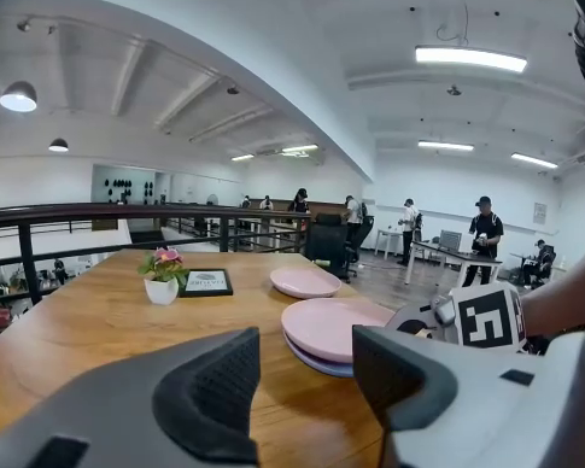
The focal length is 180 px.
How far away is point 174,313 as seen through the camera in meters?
0.37

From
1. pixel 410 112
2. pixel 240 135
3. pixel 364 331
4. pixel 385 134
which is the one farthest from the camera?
pixel 240 135

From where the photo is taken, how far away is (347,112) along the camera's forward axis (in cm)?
286.5

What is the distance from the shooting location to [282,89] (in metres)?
1.51

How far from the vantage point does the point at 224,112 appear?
395.4cm

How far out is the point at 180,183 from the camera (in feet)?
16.54

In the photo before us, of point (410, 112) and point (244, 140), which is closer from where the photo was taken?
point (410, 112)

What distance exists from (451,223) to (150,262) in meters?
5.73

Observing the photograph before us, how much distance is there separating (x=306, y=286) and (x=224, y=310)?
0.970 feet

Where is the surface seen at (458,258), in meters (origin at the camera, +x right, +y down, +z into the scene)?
(2.023, 0.283, 1.712)

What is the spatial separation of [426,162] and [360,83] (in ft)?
9.86

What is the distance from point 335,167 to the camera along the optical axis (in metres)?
5.27

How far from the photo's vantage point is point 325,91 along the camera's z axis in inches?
85.04

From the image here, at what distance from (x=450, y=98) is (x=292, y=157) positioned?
4428 millimetres

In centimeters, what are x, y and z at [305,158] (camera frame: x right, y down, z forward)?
(40.1, -239.2, 553.6)

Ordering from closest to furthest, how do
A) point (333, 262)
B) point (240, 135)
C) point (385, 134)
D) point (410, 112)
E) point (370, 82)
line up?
point (333, 262), point (370, 82), point (410, 112), point (385, 134), point (240, 135)

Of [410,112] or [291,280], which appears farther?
[410,112]

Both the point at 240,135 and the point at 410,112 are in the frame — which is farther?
the point at 240,135

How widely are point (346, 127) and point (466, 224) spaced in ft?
13.24

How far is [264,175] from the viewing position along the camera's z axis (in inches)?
217.37

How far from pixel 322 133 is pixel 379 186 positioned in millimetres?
3227

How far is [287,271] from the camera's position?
0.69 meters

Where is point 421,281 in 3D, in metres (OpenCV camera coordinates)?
(2.407, 0.880, 2.874)
